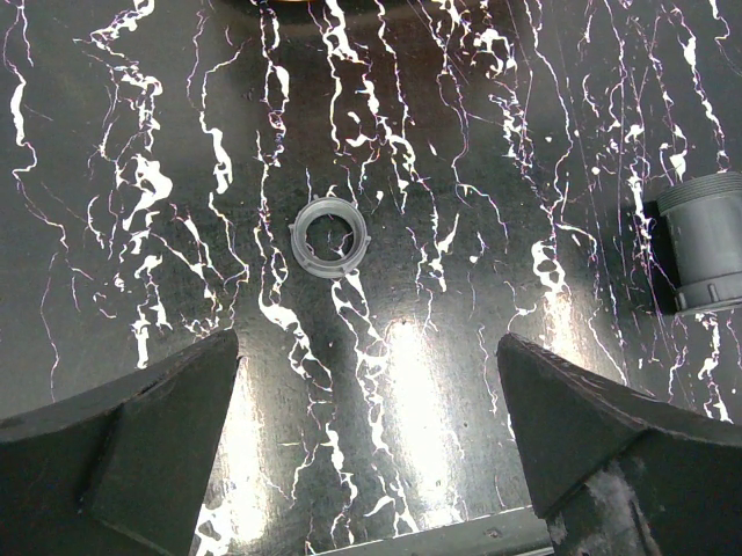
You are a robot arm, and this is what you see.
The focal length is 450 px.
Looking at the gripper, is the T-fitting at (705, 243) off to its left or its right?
right
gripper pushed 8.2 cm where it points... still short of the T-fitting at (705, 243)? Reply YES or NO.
YES.
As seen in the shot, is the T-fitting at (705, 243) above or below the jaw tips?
Above.
